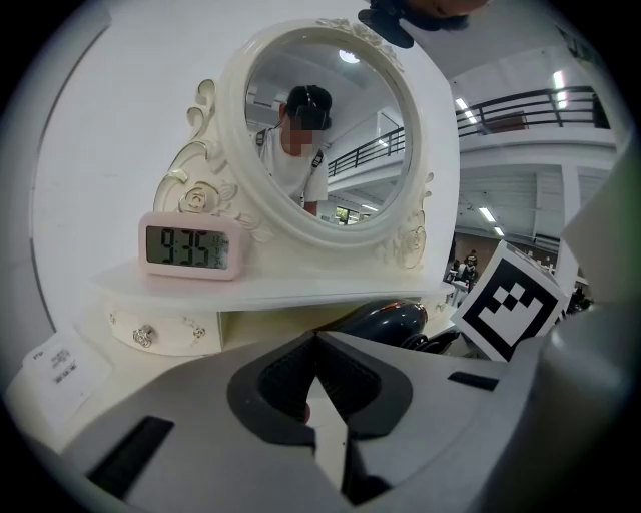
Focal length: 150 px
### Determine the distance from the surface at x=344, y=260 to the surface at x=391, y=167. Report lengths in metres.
3.074 metres

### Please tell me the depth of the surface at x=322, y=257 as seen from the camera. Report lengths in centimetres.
Depth: 30.5 centimetres.

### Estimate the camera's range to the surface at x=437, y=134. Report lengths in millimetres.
Looks like 386 millimetres.

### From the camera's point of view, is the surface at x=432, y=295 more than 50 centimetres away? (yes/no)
no

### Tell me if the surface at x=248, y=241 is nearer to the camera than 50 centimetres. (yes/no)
yes

